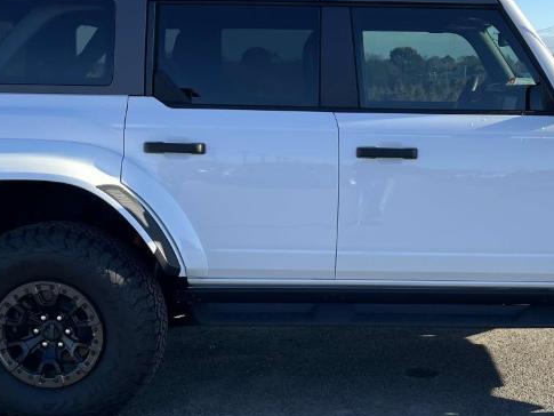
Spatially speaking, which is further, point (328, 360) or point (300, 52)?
point (328, 360)

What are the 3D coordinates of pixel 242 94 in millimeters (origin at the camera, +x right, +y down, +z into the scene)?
(-152, -527, 3776)

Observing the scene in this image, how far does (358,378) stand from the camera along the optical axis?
4338 millimetres

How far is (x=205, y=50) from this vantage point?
3832 millimetres

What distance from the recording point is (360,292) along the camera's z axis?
149 inches

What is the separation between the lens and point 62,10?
392cm

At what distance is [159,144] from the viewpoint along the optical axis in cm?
370

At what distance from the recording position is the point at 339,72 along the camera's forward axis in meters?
3.73

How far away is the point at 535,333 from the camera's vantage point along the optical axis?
16.7ft

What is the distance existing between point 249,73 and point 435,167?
98 cm

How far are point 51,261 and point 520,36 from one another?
7.81ft

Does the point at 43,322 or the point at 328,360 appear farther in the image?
the point at 328,360

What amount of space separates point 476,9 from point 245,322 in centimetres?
184

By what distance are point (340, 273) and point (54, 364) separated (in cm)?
139

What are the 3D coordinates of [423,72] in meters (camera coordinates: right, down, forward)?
(0.69, -0.64, 3.74)

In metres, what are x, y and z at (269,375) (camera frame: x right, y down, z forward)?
(-0.04, 0.94, 4.44)

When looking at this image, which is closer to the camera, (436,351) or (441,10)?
(441,10)

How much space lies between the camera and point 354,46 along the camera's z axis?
3754 millimetres

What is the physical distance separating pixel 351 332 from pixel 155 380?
136 centimetres

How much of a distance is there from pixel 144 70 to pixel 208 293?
1.08m

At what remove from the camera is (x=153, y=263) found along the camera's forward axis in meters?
3.97
